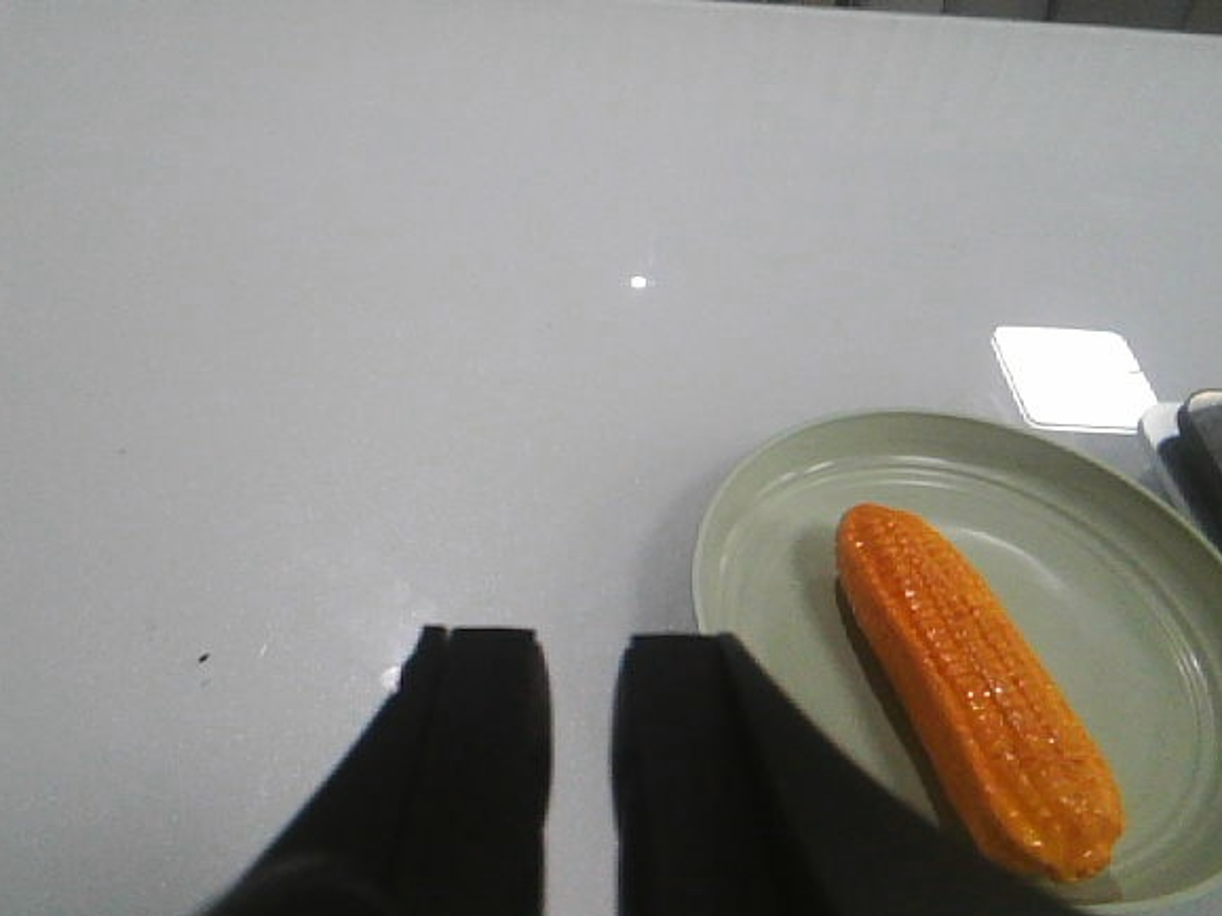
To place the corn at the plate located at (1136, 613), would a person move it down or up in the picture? up
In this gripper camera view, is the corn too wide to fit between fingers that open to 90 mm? nope
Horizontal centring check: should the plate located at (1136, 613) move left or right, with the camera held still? left
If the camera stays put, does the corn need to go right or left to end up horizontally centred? left
